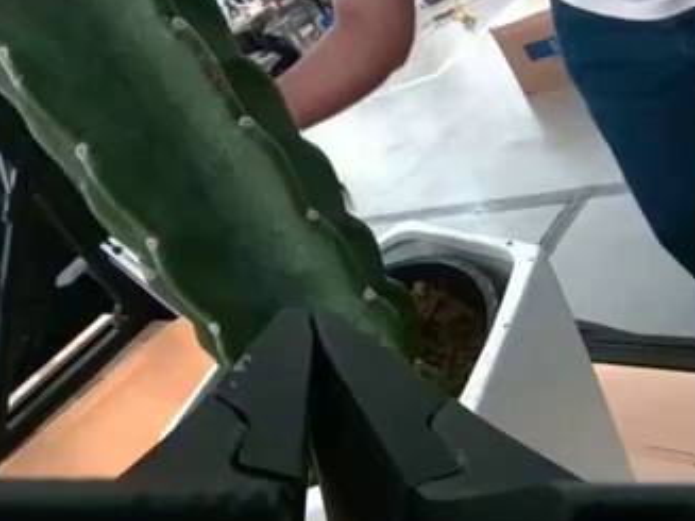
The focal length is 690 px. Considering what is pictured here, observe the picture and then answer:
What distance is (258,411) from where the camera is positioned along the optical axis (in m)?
0.072

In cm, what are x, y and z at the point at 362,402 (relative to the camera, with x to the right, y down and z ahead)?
(0.1, 1.5, 7.7)

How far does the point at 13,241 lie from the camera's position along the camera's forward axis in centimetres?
73.7

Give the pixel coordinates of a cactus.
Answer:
(145, 90)

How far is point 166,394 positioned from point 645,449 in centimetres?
43.2

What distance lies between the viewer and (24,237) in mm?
761

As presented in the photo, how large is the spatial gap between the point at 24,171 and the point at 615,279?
186.4 centimetres

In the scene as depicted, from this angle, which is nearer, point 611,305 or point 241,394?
point 241,394

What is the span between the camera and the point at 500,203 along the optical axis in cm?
289.5

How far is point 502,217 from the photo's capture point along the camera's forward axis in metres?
2.793

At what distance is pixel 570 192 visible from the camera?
270.4cm

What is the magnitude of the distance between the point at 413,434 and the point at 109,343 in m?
0.797

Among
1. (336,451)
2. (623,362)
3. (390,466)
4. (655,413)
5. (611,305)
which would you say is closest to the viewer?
(390,466)

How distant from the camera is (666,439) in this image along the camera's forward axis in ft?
1.050

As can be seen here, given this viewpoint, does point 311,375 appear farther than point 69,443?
No

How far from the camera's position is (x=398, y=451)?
0.067 meters

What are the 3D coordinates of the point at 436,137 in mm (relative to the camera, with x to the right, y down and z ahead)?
(478, -686, 3880)

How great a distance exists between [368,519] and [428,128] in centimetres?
408.8
